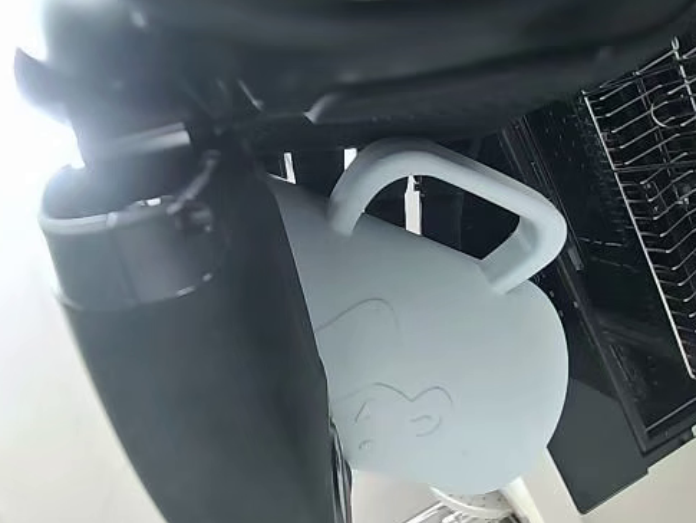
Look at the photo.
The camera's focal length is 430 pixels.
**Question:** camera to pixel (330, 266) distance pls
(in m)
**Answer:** about 0.094 m

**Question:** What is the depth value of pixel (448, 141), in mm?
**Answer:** about 94 mm

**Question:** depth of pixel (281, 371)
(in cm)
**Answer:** about 7.0 cm

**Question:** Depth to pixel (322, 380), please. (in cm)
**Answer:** about 8.2 cm

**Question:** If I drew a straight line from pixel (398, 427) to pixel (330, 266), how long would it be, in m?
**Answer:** about 0.042 m

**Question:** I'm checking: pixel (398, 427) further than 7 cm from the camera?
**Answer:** yes

